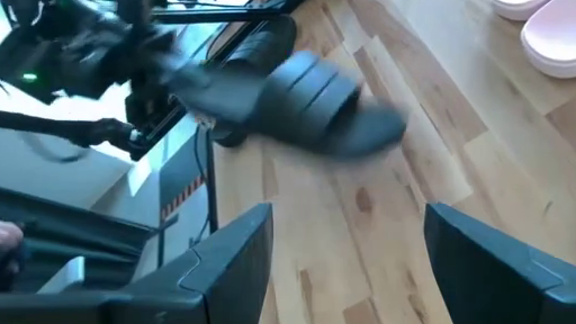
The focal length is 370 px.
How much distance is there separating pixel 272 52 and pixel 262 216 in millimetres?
558

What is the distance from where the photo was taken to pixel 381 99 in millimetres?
453

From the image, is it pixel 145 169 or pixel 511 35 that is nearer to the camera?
pixel 511 35

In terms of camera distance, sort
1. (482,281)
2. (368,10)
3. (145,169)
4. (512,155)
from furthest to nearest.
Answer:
(145,169)
(368,10)
(512,155)
(482,281)

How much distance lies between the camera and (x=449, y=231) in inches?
3.37

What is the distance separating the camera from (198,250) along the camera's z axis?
76 millimetres

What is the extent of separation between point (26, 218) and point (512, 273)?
2173mm

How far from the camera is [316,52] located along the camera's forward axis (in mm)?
589

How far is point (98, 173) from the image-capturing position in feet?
9.557

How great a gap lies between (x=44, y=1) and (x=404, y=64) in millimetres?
403

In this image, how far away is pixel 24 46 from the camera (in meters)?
0.387

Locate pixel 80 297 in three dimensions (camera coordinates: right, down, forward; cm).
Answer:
(-2.0, 1.3, 3.8)

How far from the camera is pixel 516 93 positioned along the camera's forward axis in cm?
33.5

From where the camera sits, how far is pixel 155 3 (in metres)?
0.374

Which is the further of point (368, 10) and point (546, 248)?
point (368, 10)

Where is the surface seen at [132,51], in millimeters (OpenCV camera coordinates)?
(-159, -114, 385)

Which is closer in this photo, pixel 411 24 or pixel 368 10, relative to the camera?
pixel 411 24

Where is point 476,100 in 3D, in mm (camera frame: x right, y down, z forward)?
(196, -64, 362)

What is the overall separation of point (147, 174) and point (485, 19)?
9.055 ft

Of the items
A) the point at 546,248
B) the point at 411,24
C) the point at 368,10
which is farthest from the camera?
the point at 368,10

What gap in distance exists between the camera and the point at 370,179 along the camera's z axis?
41.8 cm

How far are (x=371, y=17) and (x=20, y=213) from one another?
1.924 metres

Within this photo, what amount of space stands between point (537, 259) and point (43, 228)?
2184 mm
